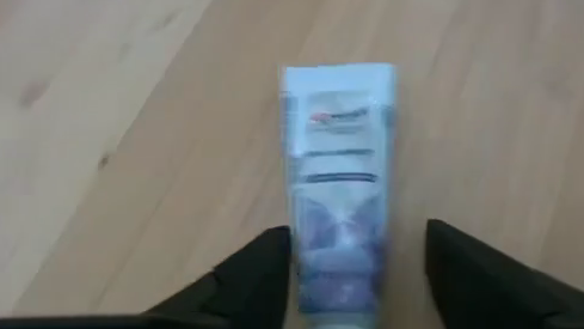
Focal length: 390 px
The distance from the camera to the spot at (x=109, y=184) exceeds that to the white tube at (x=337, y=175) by 2.7 cm.
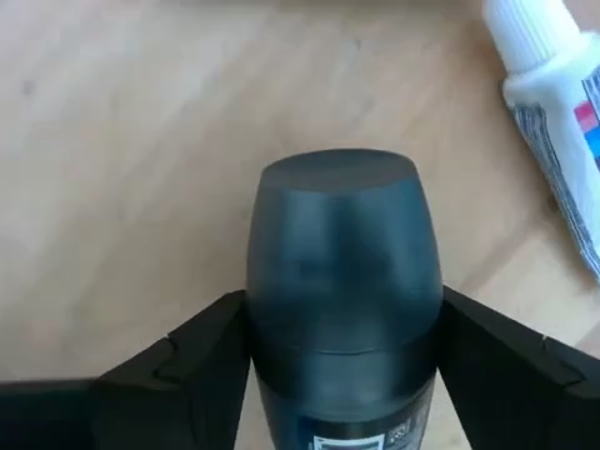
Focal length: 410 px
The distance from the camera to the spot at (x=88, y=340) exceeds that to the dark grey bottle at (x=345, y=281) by 3.0 cm.
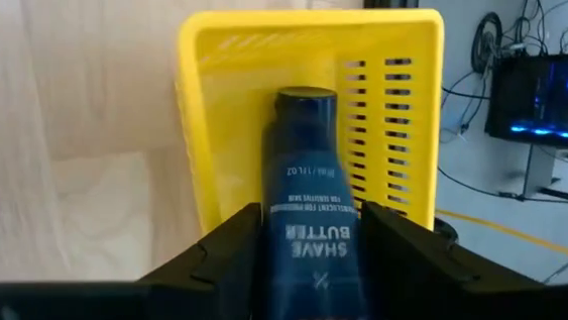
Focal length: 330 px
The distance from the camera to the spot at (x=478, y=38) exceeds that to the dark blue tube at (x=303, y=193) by 166.6 cm.
